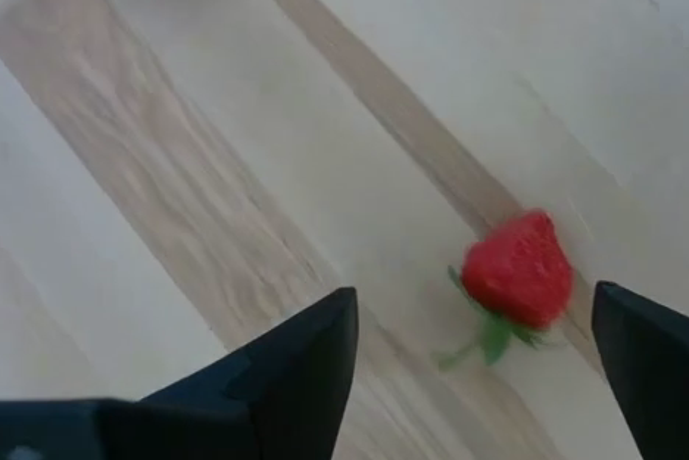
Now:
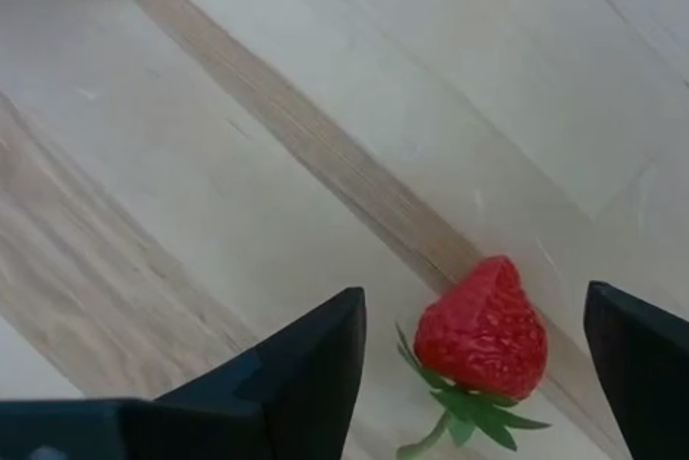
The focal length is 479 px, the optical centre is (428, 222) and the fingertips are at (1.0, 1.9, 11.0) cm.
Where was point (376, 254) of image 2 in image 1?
[433, 202]
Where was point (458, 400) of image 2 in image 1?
[491, 322]
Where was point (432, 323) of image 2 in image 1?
[475, 255]
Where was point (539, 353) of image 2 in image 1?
[563, 289]
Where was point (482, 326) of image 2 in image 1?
[516, 261]
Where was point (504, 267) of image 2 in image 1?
[541, 219]
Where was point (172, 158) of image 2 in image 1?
[278, 112]
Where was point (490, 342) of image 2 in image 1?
[522, 275]
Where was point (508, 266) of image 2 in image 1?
[544, 218]
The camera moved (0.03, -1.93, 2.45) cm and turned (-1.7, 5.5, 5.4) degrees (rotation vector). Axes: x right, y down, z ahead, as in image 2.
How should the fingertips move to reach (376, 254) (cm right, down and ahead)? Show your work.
Match in image 1: (433, 202)
Lens distortion: small
Without the rotation = (433, 202) rotated by (1.7, -5.5, -5.4) degrees = (384, 189)
Parallax in y = 189 - 254 = -65 px
Pixels from centre = 189 - 222 = -33 px
Depth = (focal length * move down - pixels from centre * move ahead) / parallax = (479 * (-1.93) - (-33) * 2.45) / (-65) = (-924.47 - (-80.85)) / (-65) = -843.62 / (-65) = 13.0 cm
Right of the camera = (x - centre x) * depth / focal length = (376 - 428) * 13.0 / 479 = -1.4 cm
Down from the camera = (y - centre y) * depth / focal length = (254 - 222) * 13.0 / 479 = 0.9 cm
Offset = (right, down, depth) - fingertips = (-1.4, 0.9, 13.0) - (1.0, 1.9, 11.0) = (-2.4, -1.0, 2.0) cm
Between the fingers? no
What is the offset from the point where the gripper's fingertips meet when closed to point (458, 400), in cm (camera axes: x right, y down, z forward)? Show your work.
Match in image 1: (491, 322)
Lens distortion: small
Without the rotation = (491, 322) rotated by (1.7, -5.5, -5.4) degrees = (453, 302)
Parallax in y = 302 - 400 = -98 px
Pixels from centre = 302 - 222 = 80 px
Depth = (focal length * move down - pixels from centre * move ahead) / parallax = (479 * (-1.93) - 80 * 2.45) / (-98) = (-924.47 - 196) / (-98) = -1120.47 / (-98) = 11.4 cm
Right of the camera = (x - centre x) * depth / focal length = (458 - 428) * 11.4 / 479 = 0.7 cm
Down from the camera = (y - centre y) * depth / focal length = (400 - 222) * 11.4 / 479 = 4.2 cm
Offset = (right, down, depth) - fingertips = (0.7, 4.2, 11.4) - (1.0, 1.9, 11.0) = (-0.3, 2.3, 0.4) cm
Between the fingers? no
